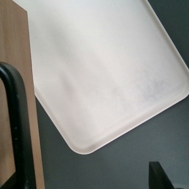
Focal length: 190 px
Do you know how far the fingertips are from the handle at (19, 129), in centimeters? 7.0
